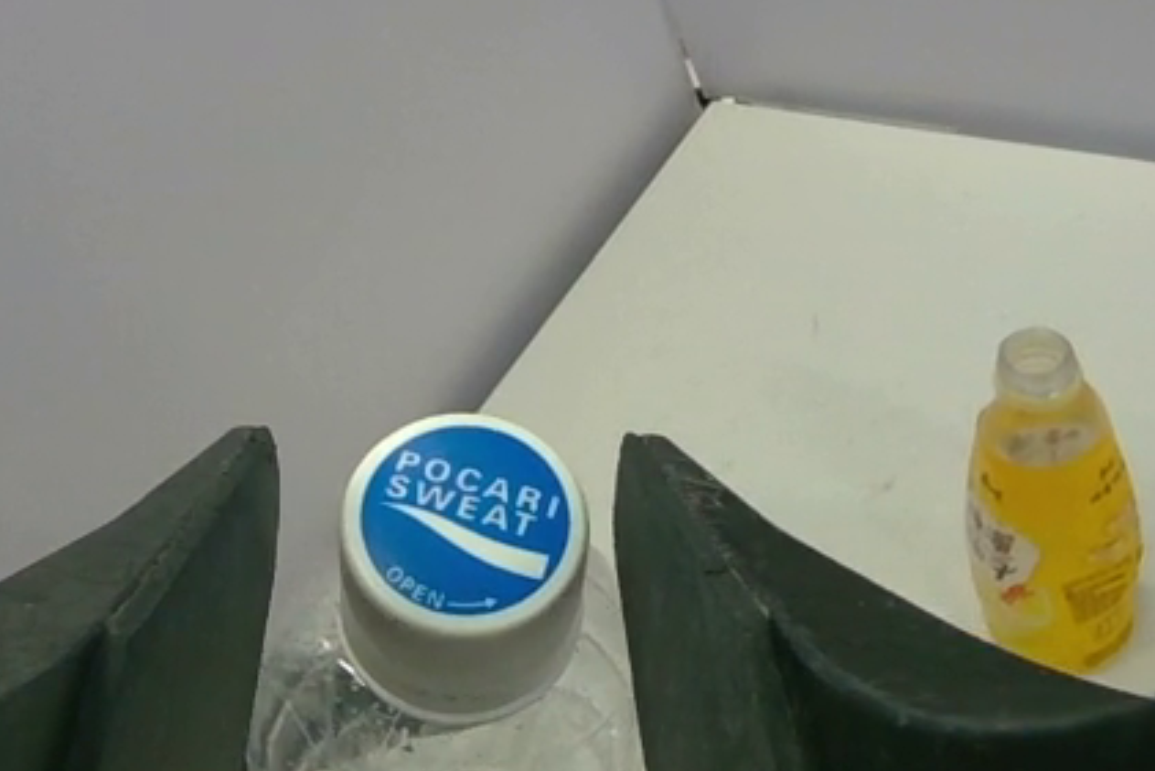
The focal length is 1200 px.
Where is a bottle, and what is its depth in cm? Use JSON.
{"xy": [1052, 495], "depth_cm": 48.0}
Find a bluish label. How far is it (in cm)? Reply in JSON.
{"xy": [462, 500], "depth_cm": 14.0}
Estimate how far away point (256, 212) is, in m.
0.69
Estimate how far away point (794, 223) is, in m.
0.85
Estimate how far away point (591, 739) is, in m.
0.22
